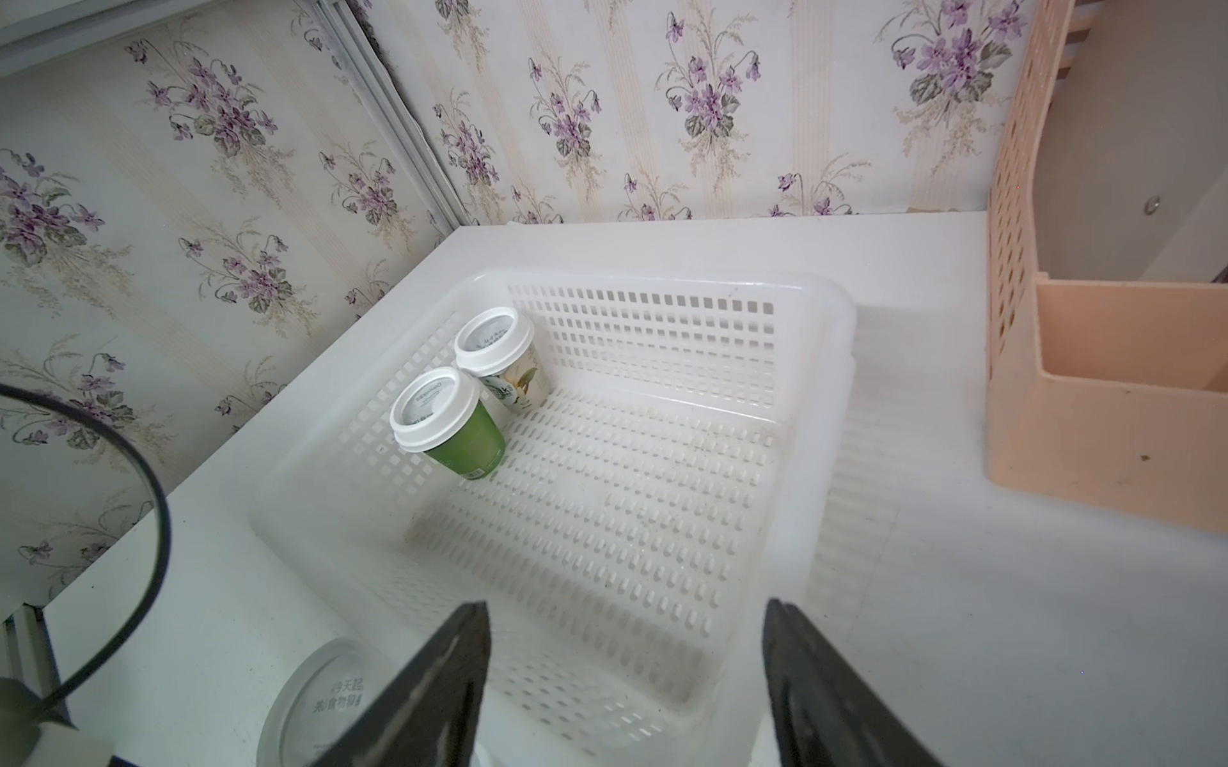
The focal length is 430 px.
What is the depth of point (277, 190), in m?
0.625
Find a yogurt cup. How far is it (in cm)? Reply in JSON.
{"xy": [441, 422], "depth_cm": 33.4}
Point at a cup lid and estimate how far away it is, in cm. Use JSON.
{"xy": [492, 342], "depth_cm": 38.5}
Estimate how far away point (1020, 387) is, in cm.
21.7
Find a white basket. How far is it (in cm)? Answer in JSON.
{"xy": [637, 528], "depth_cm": 30.8}
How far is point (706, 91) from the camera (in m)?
0.502
